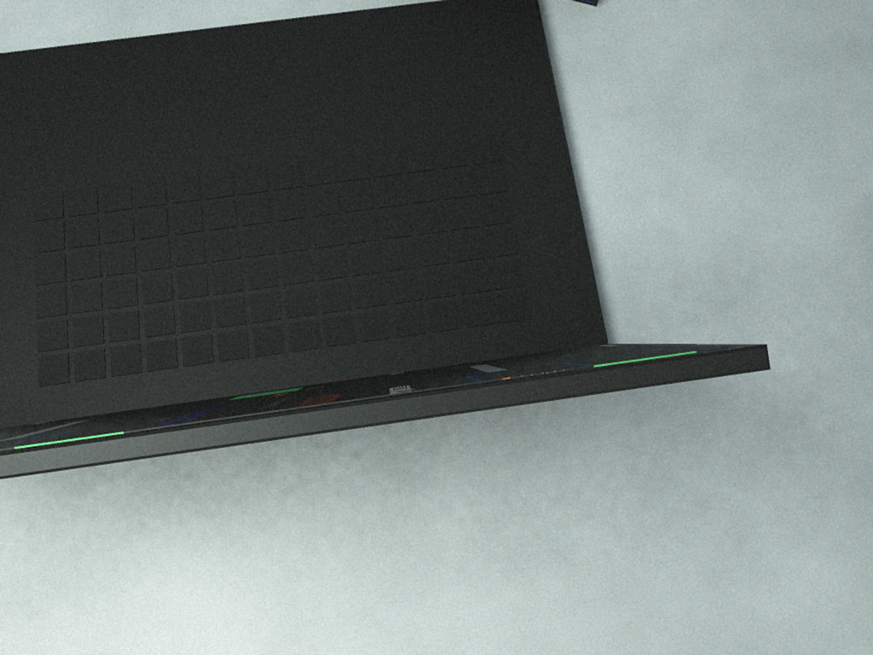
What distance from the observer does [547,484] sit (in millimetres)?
486

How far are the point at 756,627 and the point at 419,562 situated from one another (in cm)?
17.4

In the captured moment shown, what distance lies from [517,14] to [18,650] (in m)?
0.443

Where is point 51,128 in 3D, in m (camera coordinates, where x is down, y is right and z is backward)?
(-0.114, -0.221, -0.528)

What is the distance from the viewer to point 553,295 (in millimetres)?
503

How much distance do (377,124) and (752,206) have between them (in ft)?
0.727

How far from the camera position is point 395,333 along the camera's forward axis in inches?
19.52

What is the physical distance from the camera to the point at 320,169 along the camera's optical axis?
522mm

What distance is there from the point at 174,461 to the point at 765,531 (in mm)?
312

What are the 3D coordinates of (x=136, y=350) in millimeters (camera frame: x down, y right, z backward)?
(12, -160, -491)

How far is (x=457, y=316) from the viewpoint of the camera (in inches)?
19.59

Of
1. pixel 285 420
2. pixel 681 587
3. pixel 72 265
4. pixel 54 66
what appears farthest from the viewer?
pixel 54 66

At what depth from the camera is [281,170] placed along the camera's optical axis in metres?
0.521

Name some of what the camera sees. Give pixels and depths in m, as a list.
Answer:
- laptop [296, 236]: 0.510 m

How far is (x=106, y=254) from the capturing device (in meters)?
0.506

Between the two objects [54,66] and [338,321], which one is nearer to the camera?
[338,321]

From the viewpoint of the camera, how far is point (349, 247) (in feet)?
1.671

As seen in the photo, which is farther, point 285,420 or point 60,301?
point 60,301
